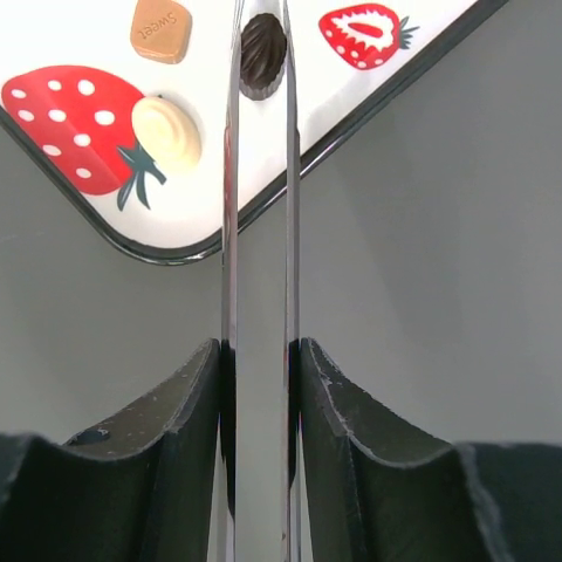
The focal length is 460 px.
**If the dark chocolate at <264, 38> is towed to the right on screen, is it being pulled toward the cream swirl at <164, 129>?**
no

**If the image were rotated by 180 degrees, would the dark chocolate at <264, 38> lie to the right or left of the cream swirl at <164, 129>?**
left

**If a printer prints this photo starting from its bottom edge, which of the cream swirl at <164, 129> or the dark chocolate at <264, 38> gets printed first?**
the cream swirl

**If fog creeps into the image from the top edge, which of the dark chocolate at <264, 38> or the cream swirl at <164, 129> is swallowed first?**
the dark chocolate

